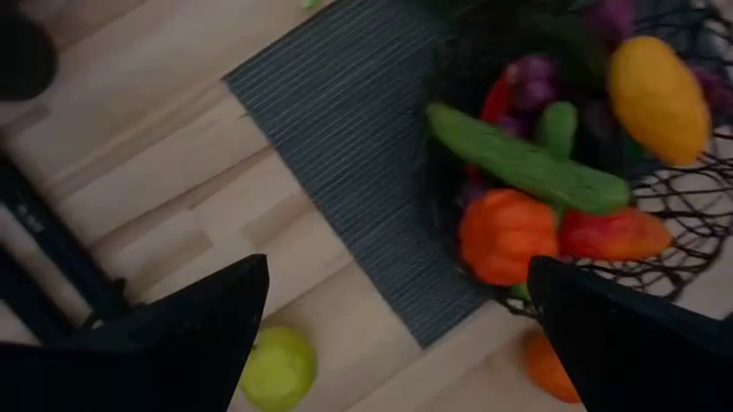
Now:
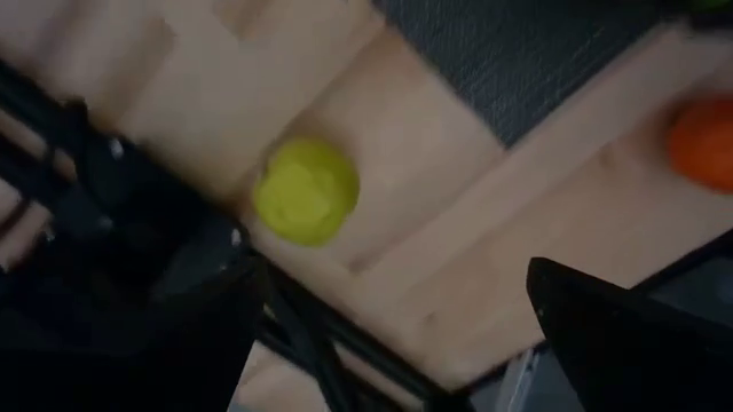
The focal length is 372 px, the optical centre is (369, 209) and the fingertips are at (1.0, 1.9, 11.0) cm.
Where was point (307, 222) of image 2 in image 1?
[278, 394]
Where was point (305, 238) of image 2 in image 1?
[273, 405]
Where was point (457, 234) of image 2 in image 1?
out of view
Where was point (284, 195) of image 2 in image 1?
[266, 370]
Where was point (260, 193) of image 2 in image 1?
[247, 366]
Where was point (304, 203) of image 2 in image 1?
[279, 379]
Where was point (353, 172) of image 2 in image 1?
[314, 356]
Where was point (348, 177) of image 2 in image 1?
[311, 362]
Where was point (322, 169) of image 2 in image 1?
[295, 355]
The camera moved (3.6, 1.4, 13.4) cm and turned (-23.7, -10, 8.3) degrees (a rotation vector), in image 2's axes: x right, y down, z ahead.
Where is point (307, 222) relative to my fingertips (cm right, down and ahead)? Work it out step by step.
Match in image 1: (278, 394)
Lens distortion: small
Without the rotation = (278, 394) rotated by (23.7, 10, -8.3) degrees = (365, 230)
Parallax in x = 365 - 307 = 58 px
Pixels from centre = 365 - 369 = -4 px
Depth = (focal length * move right - pixels from centre * move ahead) / parallax = (372 * 3.6 - (-4) * 13.4) / 58 = (1339.2 - (-53.6)) / 58 = 1392.8 / 58 = 24.0 cm
Right of the camera = (x - centre x) * depth / focal length = (307 - 369) * 24.0 / 372 = -4.0 cm
Down from the camera = (y - centre y) * depth / focal length = (222 - 209) * 24.0 / 372 = 0.8 cm
Offset = (right, down, depth) - fingertips = (-4.0, 0.8, 24.0) - (1.0, 1.9, 11.0) = (-5.0, -1.1, 13.0) cm
If I closed now, would that point be between the fingertips? no
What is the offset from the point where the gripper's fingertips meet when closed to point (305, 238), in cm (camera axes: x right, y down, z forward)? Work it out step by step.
Match in image 1: (273, 405)
Lens distortion: small
Without the rotation = (273, 405) rotated by (23.7, 10, -8.3) degrees = (362, 239)
Parallax in x = 362 - 305 = 57 px
Pixels from centre = 362 - 369 = -7 px
Depth = (focal length * move right - pixels from centre * move ahead) / parallax = (372 * 3.6 - (-7) * 13.4) / 57 = (1339.2 - (-93.8)) / 57 = 1433 / 57 = 25.1 cm
Right of the camera = (x - centre x) * depth / focal length = (305 - 369) * 25.1 / 372 = -4.3 cm
Down from the camera = (y - centre y) * depth / focal length = (238 - 209) * 25.1 / 372 = 2.0 cm
Offset = (right, down, depth) - fingertips = (-4.3, 2.0, 25.1) - (1.0, 1.9, 11.0) = (-5.3, 0.1, 14.1) cm
If I closed now, would that point be between the fingertips? no
